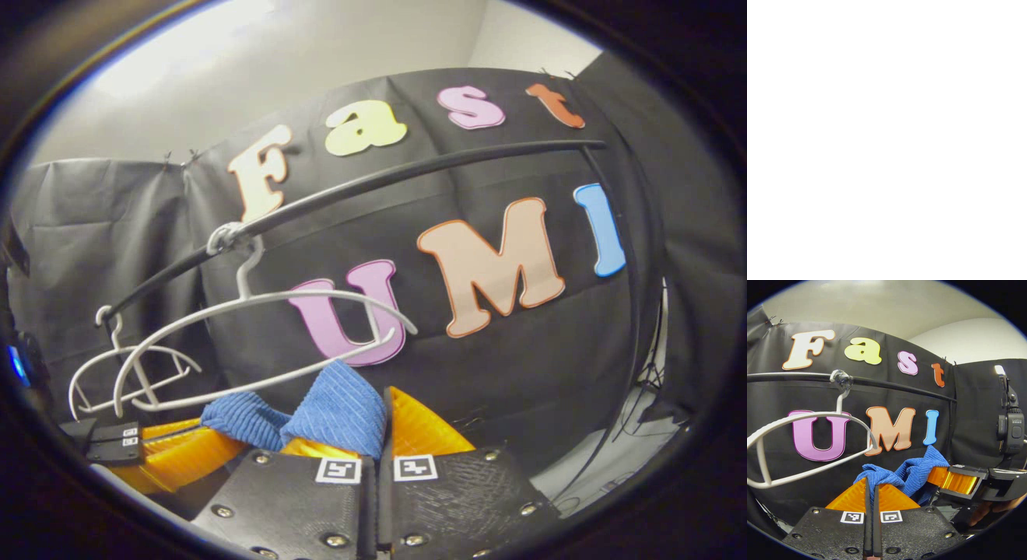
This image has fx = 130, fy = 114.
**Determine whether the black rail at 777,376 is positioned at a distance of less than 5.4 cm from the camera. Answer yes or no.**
No.

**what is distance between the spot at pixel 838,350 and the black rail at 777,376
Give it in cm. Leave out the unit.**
54.5

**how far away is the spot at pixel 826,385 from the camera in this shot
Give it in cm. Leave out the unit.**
51.8

